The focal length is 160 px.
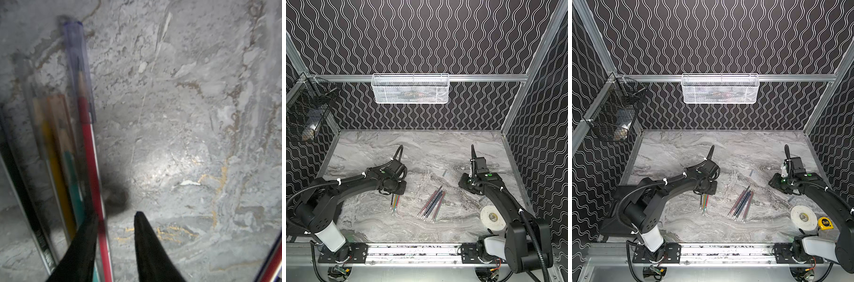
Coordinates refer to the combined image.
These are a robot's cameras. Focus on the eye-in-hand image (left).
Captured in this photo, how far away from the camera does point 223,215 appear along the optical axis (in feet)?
0.436

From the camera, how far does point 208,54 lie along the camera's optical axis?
10.1 cm

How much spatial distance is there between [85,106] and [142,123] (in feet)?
0.117

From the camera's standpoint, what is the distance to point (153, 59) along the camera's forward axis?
0.303 ft

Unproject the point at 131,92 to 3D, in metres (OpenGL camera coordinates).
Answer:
(-0.006, 0.027, -0.093)

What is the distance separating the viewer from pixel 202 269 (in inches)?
5.54

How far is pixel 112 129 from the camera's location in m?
0.094

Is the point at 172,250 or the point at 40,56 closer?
the point at 40,56

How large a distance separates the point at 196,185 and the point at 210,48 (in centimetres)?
8.4

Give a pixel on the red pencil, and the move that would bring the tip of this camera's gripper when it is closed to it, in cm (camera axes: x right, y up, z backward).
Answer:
(90, 159), offset (-1.5, 3.6, 0.6)

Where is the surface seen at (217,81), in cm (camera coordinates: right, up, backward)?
(4.7, 3.6, -10.7)

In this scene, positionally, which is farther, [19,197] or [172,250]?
[172,250]

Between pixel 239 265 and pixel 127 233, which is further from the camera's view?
pixel 239 265

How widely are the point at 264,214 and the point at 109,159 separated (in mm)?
132

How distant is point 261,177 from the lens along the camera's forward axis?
0.134 metres

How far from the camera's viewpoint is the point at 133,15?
0.276 feet

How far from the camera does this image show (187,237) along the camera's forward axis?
0.129m
